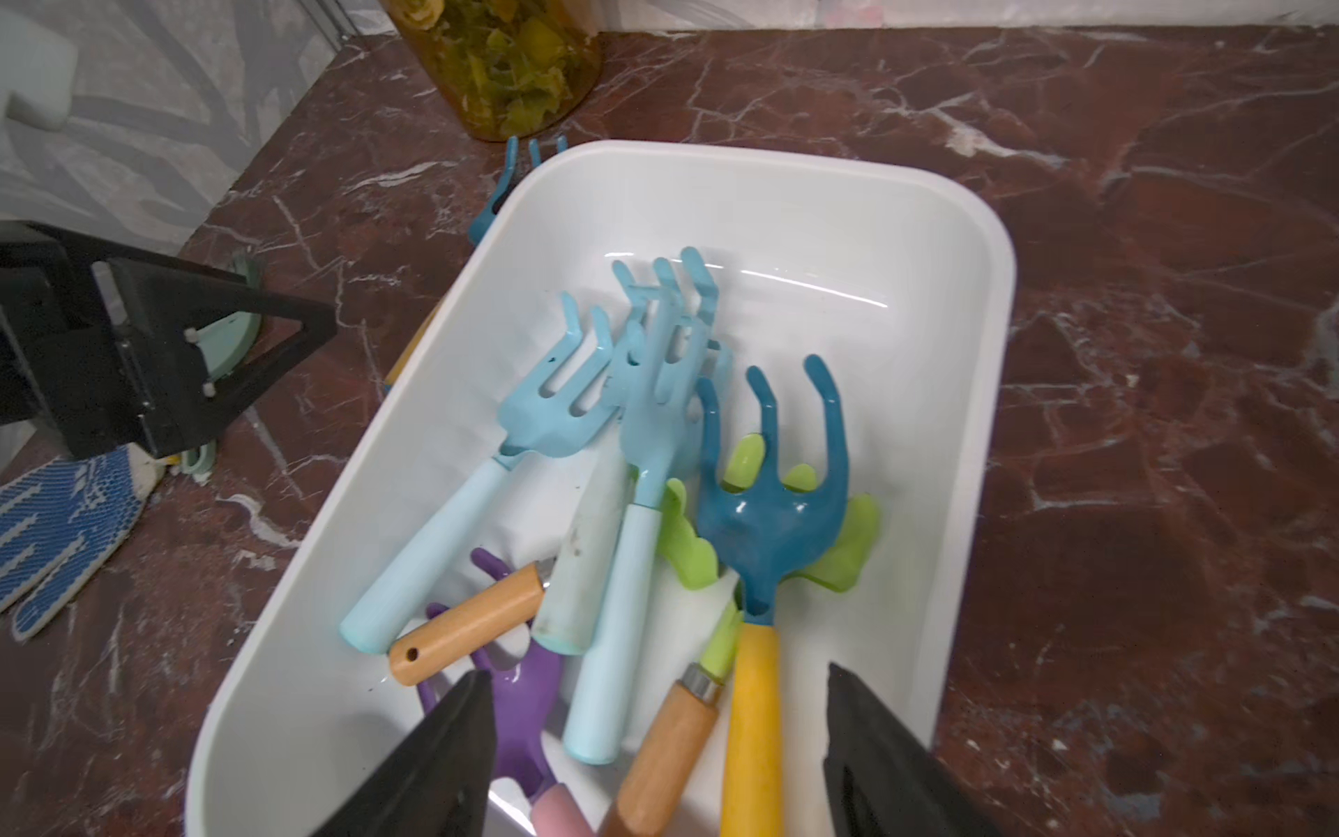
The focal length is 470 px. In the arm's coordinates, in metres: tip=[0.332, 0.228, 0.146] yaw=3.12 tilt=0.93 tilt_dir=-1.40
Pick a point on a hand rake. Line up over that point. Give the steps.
Hand rake: at (511, 164)
Spot straight below the gripper: (727, 674)
Gap right in the image: about -0.153 m
Gap up in the image: about 0.344 m
Image right, in the arm's axes = (cos(yaw), sin(yaw)) = (cos(3.12), sin(3.12)) = (-1.000, 0.022)
Image up, in the arm's axes = (-sin(yaw), cos(yaw)) = (-0.022, -1.000)
Move = gap right * image right + gap up * image up = -0.153 * (-1.000, 0.022) + 0.344 * (-0.022, -1.000) = (0.145, -0.347) m
Target = tip + move = (0.332, 0.228) + (0.145, -0.347) = (0.477, -0.119) m
Distance to move = sqrt(0.145^2 + (-0.347)^2) = 0.376 m
Lined up already (within 0.02 m)? 0.376 >= 0.02, so no
